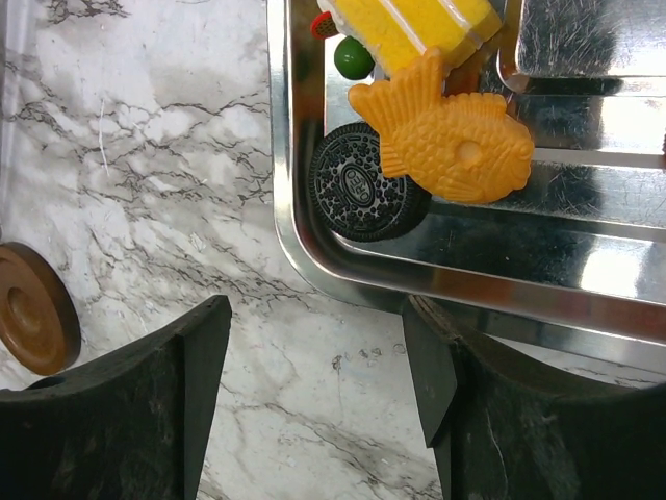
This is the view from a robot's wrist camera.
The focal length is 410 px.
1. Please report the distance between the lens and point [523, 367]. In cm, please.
Point [523, 367] lies at roughly 8.1 centimeters from the camera.
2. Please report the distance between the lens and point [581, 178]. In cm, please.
Point [581, 178] lies at roughly 13.4 centimeters from the camera.
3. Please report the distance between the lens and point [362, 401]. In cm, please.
Point [362, 401] lies at roughly 20.5 centimeters from the camera.
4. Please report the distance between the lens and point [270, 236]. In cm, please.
Point [270, 236] lies at roughly 19.9 centimeters from the camera.
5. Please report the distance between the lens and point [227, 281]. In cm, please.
Point [227, 281] lies at roughly 22.1 centimeters from the camera.
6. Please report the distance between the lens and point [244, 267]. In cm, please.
Point [244, 267] lies at roughly 21.3 centimeters from the camera.
